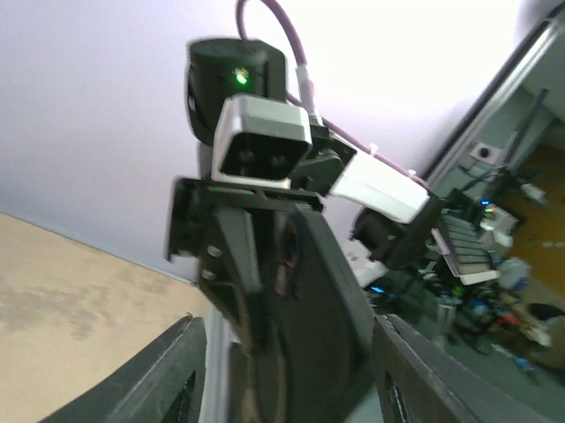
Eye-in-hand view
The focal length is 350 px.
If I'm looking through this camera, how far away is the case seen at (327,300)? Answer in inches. 4.5 in
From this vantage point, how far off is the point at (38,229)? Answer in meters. 0.661 m
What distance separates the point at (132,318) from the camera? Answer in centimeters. 60.7 cm
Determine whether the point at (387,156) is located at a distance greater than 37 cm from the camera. Yes
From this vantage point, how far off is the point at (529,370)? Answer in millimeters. 3507 mm
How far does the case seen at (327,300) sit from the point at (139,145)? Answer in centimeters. 68.1 cm
